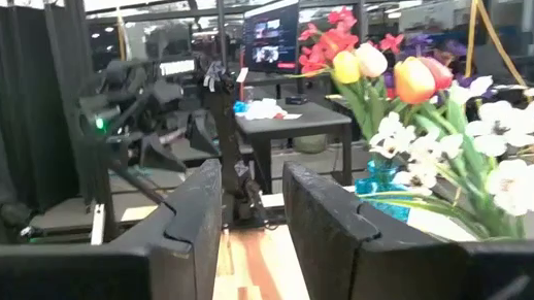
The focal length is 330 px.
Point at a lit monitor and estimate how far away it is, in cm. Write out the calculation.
Pixel: (272, 32)
Edges: (269, 71), (271, 5)
Apparent span = √((271 - 269)² + (71 - 5)²) = 66 px
True span ≈ 29.3 cm
Depth = focal length · true span / apparent span = 330 · 29.3 / 66 = 146.5 cm
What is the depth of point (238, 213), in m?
0.89
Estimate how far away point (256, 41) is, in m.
1.64
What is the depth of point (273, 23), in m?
1.47
